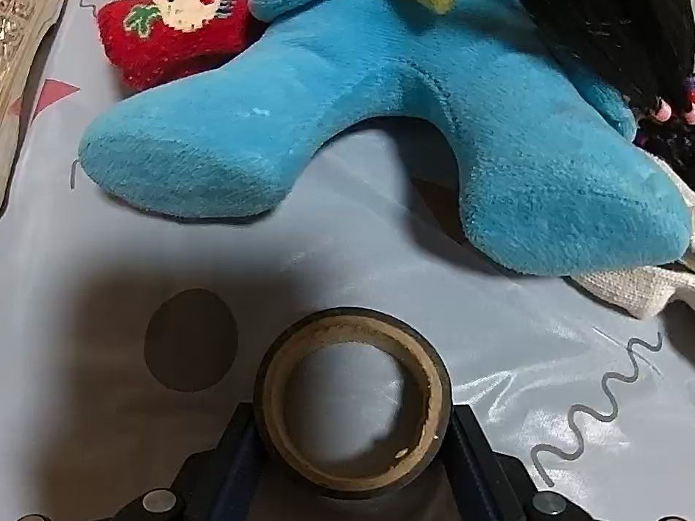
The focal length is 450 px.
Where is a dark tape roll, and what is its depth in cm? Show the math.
Location: (344, 324)
Opposite edges: (278, 337), (429, 463)
Apparent span = sqrt((429 - 278)^2 + (463 - 337)^2) = 197 px
Physical span ≈ 5.0 cm
Distance from the camera = focal length * physical span / apparent span = 450 * 5.0 / 197 = 11.4 cm
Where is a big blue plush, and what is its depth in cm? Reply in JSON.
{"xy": [560, 194], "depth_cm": 9.8}
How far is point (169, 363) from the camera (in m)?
0.13
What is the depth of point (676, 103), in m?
0.12
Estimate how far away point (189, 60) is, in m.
0.14
